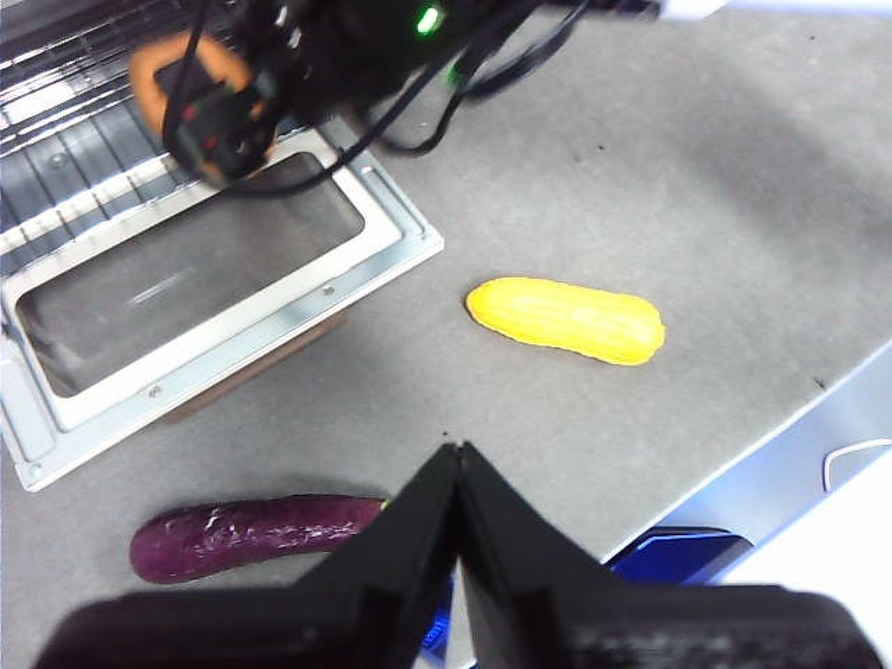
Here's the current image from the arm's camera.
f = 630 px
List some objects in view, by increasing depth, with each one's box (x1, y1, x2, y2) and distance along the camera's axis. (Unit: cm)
1. purple eggplant: [130, 495, 385, 584]; 36.2 cm
2. yellow corn cob: [466, 277, 665, 365]; 42.3 cm
3. silver toaster oven: [0, 0, 443, 491]; 47.3 cm

